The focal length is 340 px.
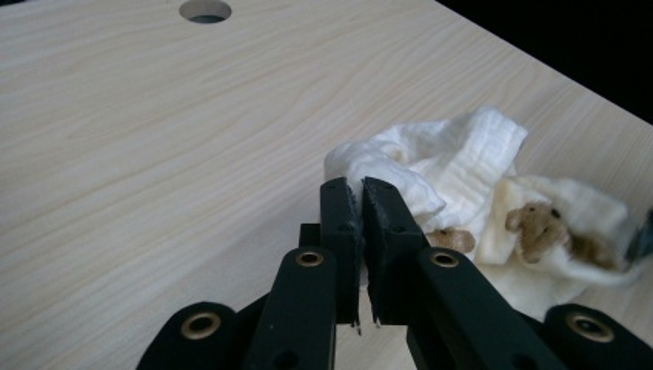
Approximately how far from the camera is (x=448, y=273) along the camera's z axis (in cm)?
6.8

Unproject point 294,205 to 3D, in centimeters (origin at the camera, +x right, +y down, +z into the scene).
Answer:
(-2.0, 1.3, 21.2)

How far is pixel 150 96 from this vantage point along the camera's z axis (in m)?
0.250

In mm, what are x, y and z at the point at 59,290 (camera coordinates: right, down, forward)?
(-133, 52, 165)

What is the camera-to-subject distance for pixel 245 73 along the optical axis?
0.919 feet

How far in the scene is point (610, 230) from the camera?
176 millimetres

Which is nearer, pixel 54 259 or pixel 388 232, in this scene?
pixel 388 232

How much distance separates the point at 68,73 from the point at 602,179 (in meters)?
0.425

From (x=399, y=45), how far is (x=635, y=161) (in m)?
0.231

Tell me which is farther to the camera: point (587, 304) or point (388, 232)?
point (587, 304)

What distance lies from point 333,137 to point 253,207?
8.2 cm

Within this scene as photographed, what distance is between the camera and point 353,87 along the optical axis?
288 millimetres

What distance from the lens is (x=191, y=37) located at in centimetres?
29.9

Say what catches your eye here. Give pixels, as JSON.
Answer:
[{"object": "cloth", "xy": [462, 168]}]

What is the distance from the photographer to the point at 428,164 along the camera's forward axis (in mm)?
182

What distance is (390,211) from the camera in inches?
3.46

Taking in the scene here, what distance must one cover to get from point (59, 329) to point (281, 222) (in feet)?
0.386

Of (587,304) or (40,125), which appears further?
(40,125)
